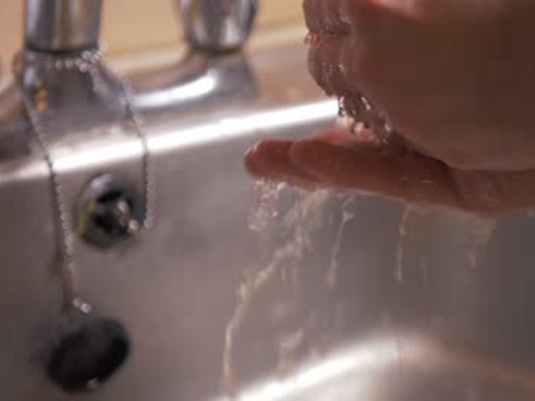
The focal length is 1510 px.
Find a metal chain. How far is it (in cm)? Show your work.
Location: (58, 183)
Edges: (79, 55), (85, 310)
Size in pixels = √((85 - 79)² + (310 - 55)²) = 255 px
Physical size ≈ 13.0 cm
Depth = focal length · physical size / size in pixels = 1510 · 13.0 / 255 = 77.0 cm
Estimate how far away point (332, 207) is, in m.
0.867
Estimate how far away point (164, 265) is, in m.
0.812
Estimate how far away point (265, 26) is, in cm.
100.7
